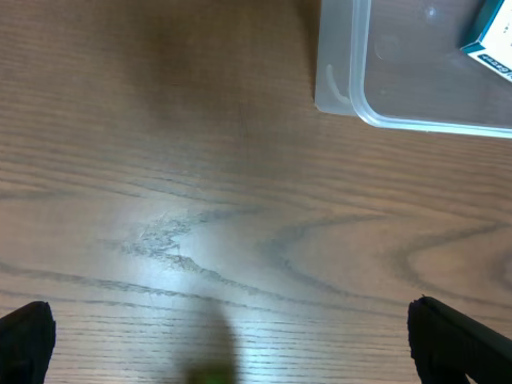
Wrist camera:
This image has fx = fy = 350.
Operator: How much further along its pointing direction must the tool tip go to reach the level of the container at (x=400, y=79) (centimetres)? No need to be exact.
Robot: 21 centimetres.
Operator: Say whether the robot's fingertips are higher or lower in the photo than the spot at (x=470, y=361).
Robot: Higher.
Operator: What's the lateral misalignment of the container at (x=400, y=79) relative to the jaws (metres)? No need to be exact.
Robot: 0.12 metres right.
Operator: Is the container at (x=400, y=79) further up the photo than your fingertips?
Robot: Yes.
